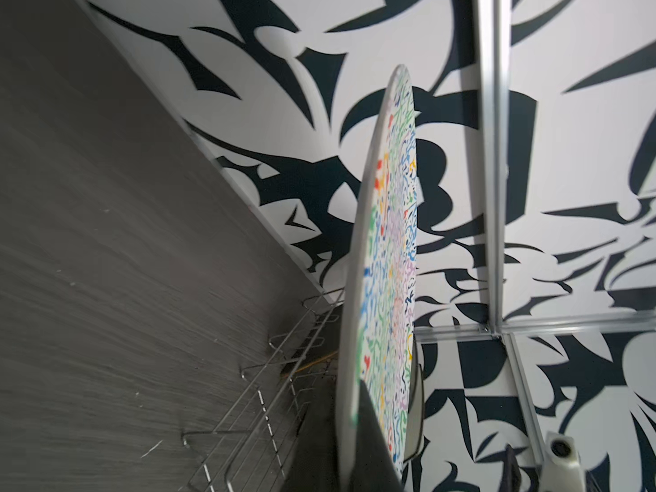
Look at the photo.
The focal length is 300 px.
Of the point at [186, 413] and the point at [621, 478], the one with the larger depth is the point at [621, 478].
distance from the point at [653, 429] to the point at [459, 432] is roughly 42 cm
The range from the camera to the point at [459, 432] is 83 cm.
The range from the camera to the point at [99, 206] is 30 cm.
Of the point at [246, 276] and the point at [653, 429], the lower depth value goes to the point at [246, 276].
